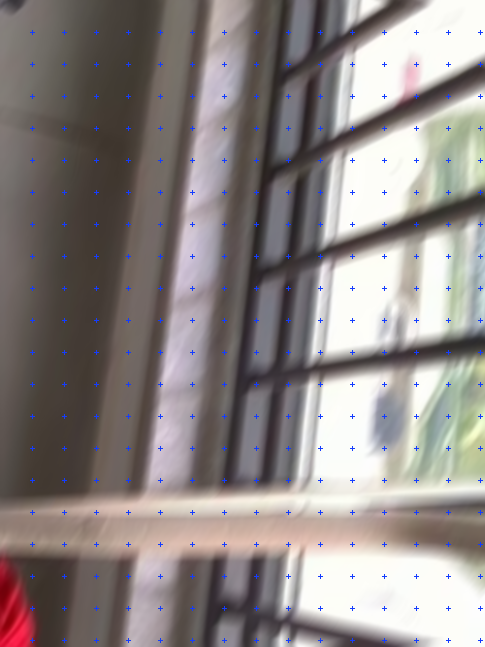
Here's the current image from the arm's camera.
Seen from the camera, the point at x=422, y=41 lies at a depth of 111cm.
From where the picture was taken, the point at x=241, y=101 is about 132cm away.
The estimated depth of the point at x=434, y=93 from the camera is 102cm.
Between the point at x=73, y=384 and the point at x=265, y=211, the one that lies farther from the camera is the point at x=73, y=384.
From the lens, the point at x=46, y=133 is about 147cm away.
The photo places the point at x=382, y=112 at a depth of 108cm.
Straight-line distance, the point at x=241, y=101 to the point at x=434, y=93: 35cm.
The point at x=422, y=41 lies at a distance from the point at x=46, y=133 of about 58cm.
